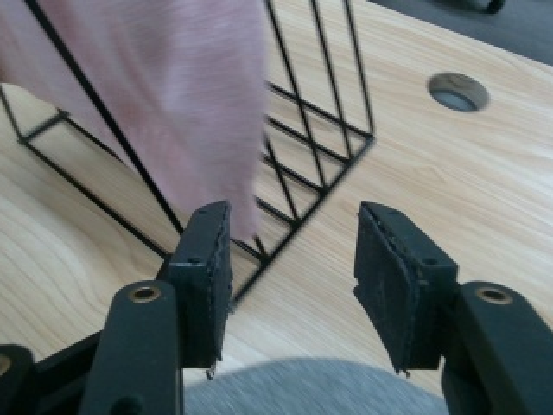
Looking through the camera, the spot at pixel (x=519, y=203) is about 24.9 cm away.
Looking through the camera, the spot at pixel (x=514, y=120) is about 29.4 cm away.
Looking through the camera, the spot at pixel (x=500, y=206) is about 24.6 cm away.
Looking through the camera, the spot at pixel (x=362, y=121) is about 28.3 cm away.
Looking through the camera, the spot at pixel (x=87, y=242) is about 21.2 cm away.
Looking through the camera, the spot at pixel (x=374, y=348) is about 19.0 cm away.
